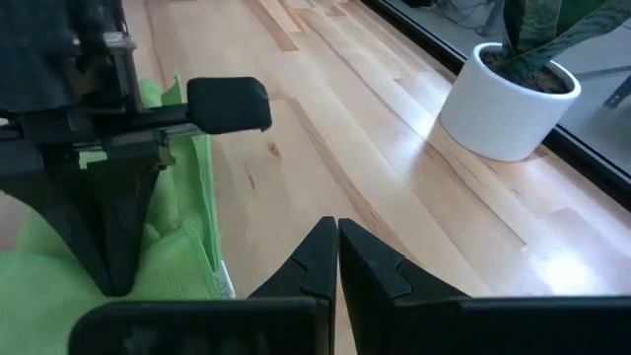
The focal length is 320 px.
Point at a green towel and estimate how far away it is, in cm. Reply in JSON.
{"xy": [49, 291], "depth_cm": 16.1}
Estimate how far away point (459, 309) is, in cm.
3.5
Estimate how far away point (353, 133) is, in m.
0.304
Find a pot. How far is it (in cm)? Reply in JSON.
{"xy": [500, 116], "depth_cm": 27.9}
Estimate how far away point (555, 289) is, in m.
0.218
